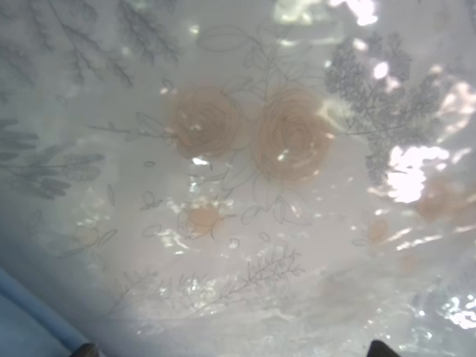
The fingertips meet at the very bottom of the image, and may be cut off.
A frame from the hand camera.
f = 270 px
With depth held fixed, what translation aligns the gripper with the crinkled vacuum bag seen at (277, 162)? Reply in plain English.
That's 2.4cm right and 4.5cm up.
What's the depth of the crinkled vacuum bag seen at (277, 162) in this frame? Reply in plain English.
Looks like 12.9cm.
